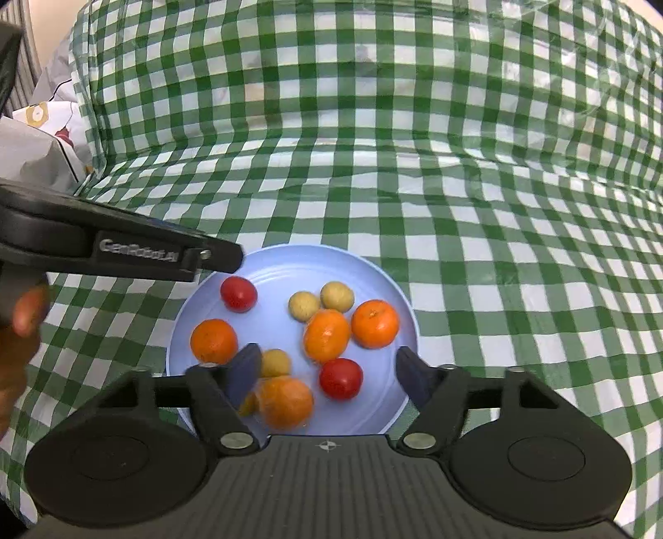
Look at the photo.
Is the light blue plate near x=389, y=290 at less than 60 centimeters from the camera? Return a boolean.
True
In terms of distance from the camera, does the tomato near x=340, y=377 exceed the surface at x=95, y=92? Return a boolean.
False
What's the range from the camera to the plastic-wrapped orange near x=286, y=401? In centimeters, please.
18.5 centimeters
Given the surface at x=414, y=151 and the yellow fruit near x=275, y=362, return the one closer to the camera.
The yellow fruit near x=275, y=362
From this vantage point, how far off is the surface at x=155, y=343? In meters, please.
0.253 meters
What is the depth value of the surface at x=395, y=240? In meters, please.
0.319 meters
